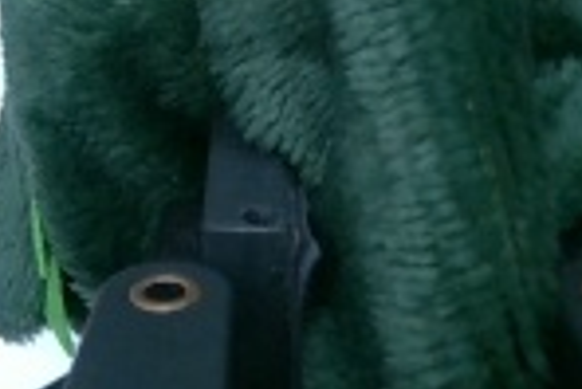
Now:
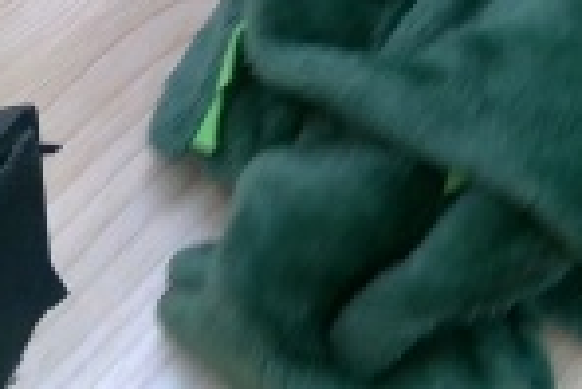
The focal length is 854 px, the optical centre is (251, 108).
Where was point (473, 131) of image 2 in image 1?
moved
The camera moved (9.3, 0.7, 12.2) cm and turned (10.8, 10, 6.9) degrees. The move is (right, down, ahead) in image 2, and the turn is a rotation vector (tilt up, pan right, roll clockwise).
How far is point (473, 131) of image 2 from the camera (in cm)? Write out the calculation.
In image 1: it moved, so can't triangulate
Depth ≈ 14.8 cm
